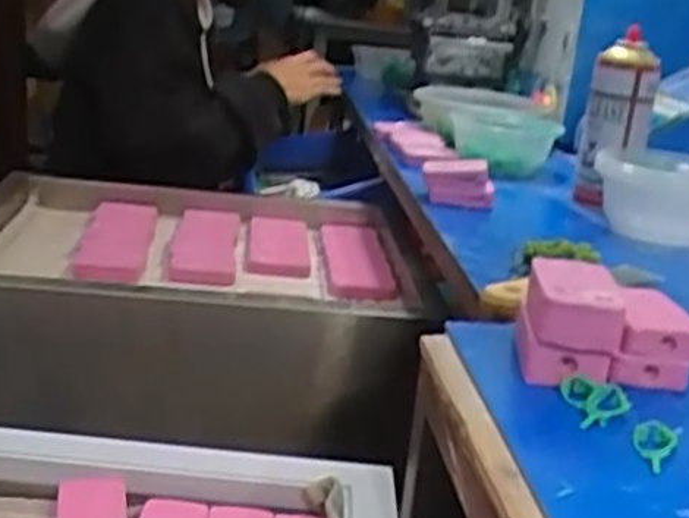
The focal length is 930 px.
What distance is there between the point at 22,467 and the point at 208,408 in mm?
277

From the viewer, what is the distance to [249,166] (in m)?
1.332

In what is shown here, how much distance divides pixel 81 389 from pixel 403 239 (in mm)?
455

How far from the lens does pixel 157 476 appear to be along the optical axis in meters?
0.684

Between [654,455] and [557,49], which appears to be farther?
[557,49]

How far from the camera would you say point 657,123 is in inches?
42.53

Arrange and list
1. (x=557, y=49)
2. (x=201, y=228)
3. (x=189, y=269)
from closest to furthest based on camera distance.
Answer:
(x=189, y=269) < (x=201, y=228) < (x=557, y=49)

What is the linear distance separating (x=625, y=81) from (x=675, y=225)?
0.524ft

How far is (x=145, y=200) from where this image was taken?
1175 millimetres

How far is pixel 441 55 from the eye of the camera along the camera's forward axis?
133.1 cm

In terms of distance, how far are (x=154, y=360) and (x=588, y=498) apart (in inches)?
22.07

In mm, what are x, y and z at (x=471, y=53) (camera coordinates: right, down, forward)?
(183, -296, 1343)

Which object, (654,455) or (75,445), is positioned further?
(75,445)

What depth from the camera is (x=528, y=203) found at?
3.375 feet

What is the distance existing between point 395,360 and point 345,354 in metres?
0.049

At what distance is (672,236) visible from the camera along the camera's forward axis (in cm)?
87.1

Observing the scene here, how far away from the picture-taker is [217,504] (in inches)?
26.65

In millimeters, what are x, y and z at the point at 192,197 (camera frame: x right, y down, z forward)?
(-192, -78, 1176)

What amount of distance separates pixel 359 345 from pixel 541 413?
379 millimetres

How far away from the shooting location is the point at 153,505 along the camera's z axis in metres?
0.668

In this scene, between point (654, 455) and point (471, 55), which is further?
point (471, 55)

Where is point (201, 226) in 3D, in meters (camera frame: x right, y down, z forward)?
(-0.179, -0.040, 1.167)

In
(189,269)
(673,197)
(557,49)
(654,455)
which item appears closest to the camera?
(654,455)
